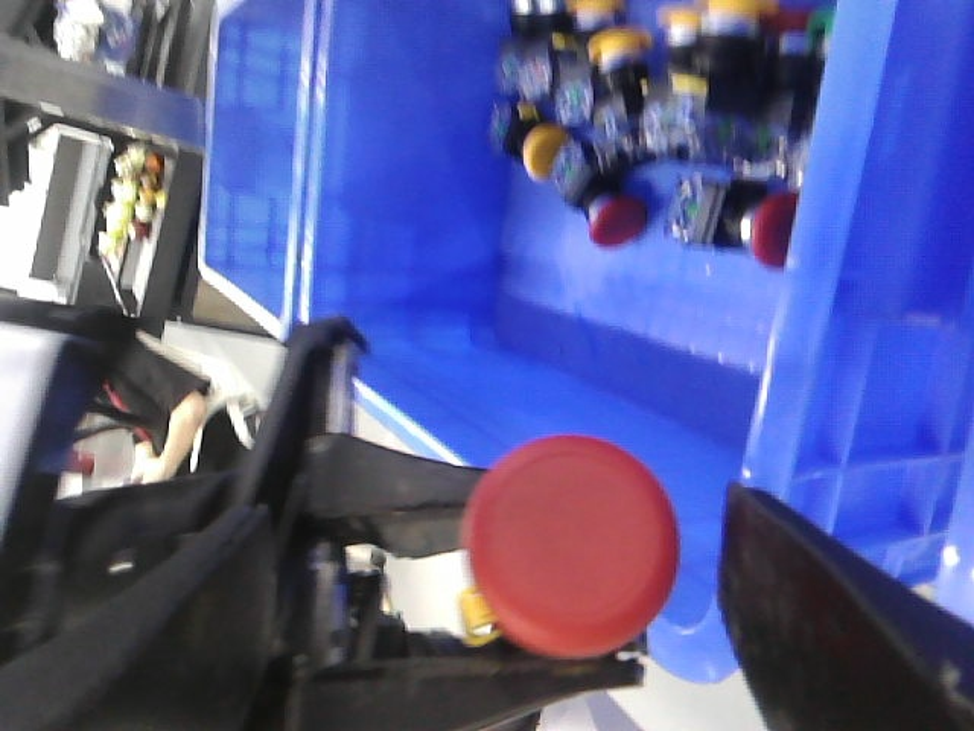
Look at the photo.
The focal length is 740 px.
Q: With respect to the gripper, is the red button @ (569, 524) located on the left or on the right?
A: Right
